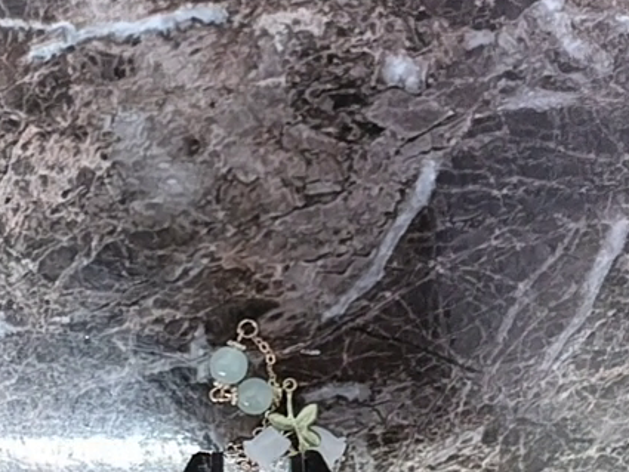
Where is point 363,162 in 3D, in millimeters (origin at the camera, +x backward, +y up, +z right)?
(-106, 15, 10)

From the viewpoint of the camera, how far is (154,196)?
0.342 ft

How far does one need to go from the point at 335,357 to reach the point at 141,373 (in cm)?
4.5

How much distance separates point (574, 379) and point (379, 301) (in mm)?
58

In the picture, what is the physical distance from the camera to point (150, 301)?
10.7 centimetres

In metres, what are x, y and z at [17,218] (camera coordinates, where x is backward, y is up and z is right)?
(-0.103, 0.004, -0.068)

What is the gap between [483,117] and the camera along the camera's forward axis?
0.11 meters

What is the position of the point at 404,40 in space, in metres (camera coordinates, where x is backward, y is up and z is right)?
(-0.103, 0.041, 0.020)

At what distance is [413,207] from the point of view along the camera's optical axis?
0.353 feet

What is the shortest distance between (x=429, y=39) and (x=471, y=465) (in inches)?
4.04

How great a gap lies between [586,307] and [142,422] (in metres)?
0.11

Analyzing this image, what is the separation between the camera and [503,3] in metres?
0.10

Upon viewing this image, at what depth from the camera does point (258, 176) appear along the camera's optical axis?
0.344ft

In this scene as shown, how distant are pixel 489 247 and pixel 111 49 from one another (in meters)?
0.09

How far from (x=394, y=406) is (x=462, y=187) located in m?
0.05

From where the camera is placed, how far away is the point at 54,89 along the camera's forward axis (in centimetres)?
10.0

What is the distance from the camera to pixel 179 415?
11.1cm

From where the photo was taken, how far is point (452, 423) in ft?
0.38
